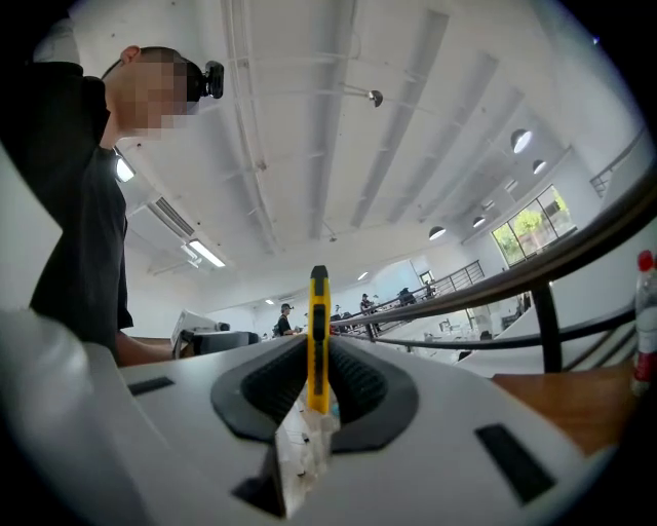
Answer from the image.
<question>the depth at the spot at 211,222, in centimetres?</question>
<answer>286 centimetres</answer>
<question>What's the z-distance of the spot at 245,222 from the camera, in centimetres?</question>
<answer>331 centimetres</answer>
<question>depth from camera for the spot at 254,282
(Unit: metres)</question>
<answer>4.55 metres</answer>
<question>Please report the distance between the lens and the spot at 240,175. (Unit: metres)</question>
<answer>2.28 metres</answer>
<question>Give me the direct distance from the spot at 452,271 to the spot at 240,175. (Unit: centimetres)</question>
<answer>752 centimetres</answer>
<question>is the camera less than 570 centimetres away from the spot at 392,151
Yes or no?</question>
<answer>yes</answer>
